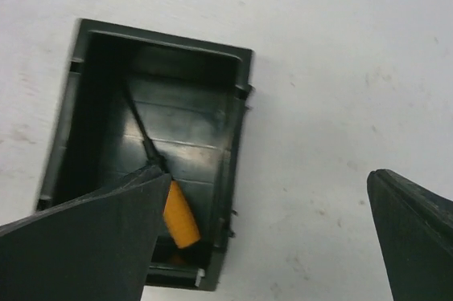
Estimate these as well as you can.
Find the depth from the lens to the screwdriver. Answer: ~27.3 centimeters.
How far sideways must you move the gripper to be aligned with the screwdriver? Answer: Left by 6.8 centimeters.
